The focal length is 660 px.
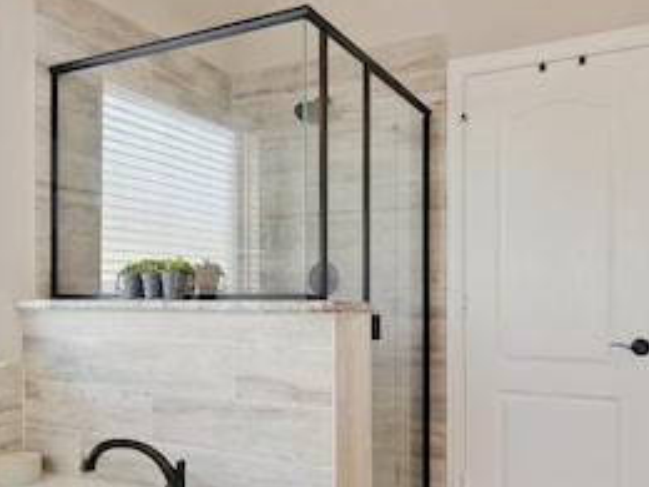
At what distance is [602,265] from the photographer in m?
2.58

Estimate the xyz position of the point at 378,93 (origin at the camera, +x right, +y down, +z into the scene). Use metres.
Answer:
(0.19, -0.53, 2.50)

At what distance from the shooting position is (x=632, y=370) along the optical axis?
2.50 metres

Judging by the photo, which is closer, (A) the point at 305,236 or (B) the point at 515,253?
(A) the point at 305,236

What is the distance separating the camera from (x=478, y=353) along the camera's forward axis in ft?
9.01

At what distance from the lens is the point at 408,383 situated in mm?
2669

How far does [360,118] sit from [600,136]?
0.96 metres

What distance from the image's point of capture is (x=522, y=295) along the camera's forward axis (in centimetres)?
269

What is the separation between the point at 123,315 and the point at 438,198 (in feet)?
4.83

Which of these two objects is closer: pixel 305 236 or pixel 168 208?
pixel 305 236

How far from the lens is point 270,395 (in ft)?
5.76

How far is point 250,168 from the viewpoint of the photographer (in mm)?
2599

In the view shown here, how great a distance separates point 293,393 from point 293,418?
0.22 ft

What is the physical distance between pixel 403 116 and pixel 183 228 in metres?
0.99

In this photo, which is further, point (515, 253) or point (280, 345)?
point (515, 253)

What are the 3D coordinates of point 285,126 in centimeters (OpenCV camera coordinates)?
(-14, -40, 237)

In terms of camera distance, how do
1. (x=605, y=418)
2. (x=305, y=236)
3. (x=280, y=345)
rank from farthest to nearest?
(x=605, y=418), (x=305, y=236), (x=280, y=345)

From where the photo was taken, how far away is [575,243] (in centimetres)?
262

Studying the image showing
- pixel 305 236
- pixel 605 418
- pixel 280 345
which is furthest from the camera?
pixel 605 418

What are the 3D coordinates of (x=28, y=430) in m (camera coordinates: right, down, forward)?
(-1.01, 0.64, 2.14)

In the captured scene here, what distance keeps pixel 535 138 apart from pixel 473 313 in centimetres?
74

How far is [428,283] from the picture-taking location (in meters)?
2.89

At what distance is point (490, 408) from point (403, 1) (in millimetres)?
1815
